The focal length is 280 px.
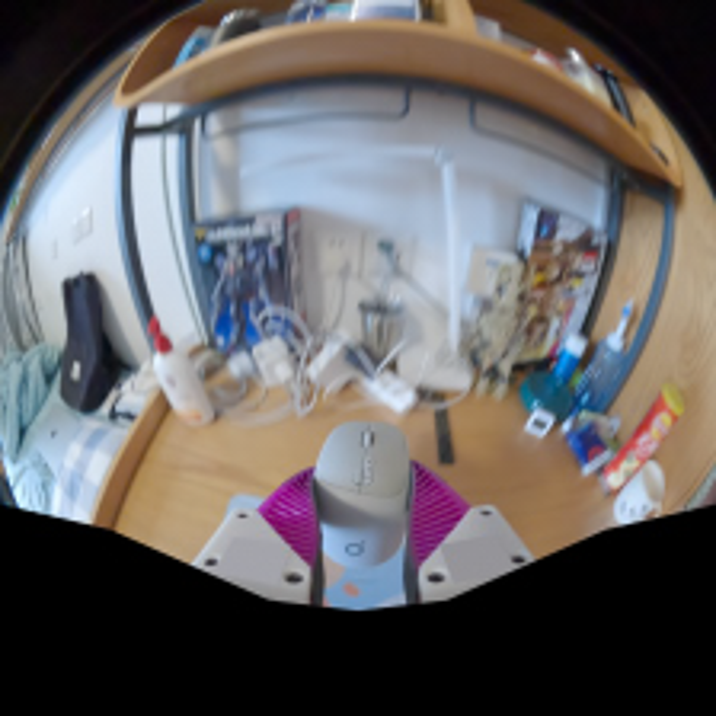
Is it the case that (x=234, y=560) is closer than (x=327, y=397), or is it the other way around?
(x=234, y=560)

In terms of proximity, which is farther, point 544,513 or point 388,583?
point 544,513

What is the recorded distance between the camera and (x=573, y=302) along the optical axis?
0.42 metres

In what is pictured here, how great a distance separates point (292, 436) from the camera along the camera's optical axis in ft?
1.39

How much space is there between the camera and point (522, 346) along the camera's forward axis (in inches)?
19.93

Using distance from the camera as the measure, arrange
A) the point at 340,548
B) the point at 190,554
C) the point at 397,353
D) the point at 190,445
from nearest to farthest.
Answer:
1. the point at 340,548
2. the point at 190,554
3. the point at 190,445
4. the point at 397,353

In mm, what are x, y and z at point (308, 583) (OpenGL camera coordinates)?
(-14, -65, -59)

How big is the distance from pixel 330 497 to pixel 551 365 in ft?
1.97

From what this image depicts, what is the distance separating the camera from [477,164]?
1.214ft

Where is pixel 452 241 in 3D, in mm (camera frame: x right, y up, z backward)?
(150, 186, -404)

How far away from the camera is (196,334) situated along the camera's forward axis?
23.82 inches

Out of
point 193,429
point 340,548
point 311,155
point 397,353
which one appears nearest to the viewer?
point 340,548

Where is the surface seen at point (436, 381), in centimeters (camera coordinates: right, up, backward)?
(14.2, -4.5, -49.8)

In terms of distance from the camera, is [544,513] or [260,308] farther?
[260,308]

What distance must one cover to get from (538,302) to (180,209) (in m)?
0.71

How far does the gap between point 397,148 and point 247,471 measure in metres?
0.52

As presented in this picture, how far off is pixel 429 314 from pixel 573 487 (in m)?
0.44

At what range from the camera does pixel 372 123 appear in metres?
0.35

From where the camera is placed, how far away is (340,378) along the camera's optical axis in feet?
1.59

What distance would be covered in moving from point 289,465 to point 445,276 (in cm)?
43.2

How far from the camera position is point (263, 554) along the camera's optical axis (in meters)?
0.07

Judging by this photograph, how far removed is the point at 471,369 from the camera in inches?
20.35

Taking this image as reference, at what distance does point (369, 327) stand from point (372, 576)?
395 millimetres
